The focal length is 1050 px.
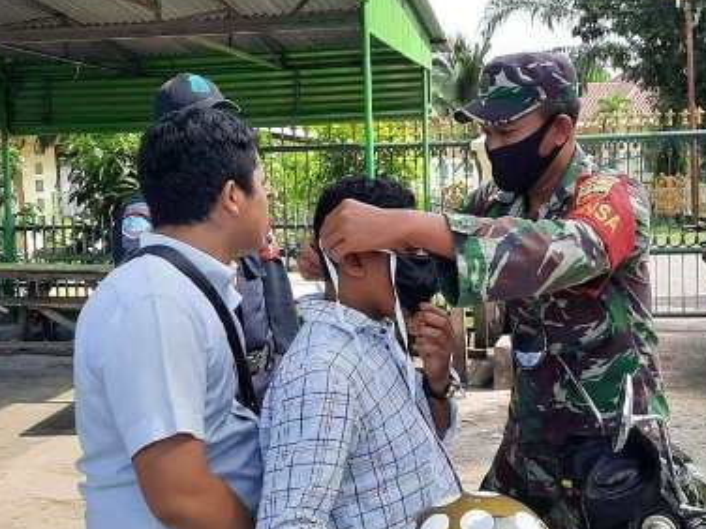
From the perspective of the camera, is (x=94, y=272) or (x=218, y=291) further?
(x=94, y=272)

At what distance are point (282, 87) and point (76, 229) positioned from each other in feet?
10.2

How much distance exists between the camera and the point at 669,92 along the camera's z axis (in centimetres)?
2305

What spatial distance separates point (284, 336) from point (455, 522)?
2.49 meters

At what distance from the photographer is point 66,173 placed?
1664 cm

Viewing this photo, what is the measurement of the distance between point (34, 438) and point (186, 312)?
202 inches

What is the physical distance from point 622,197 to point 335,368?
2.54 feet

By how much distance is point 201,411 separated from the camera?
150 centimetres

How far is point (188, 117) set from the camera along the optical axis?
164 centimetres

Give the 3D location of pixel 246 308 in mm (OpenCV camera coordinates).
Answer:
(-362, 151, 3660)

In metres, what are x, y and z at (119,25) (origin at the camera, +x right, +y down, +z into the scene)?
(-1.65, -1.70, 7.58)

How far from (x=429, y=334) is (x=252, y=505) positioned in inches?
16.9

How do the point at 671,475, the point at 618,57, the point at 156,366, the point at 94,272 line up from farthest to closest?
the point at 618,57 > the point at 94,272 > the point at 671,475 > the point at 156,366

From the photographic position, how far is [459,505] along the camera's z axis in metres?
1.50

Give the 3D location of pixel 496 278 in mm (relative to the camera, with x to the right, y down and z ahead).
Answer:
(240, 24, 1743)

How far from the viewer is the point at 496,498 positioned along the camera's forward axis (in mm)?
1545

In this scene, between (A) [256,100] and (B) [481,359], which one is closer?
(B) [481,359]

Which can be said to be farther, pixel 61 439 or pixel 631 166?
pixel 631 166

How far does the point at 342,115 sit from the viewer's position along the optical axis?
32.6 ft

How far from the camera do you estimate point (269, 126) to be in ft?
33.7

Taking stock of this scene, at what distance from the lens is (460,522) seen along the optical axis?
146cm

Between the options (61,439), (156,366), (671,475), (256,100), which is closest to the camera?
(156,366)

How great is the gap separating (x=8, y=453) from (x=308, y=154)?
20.4 feet
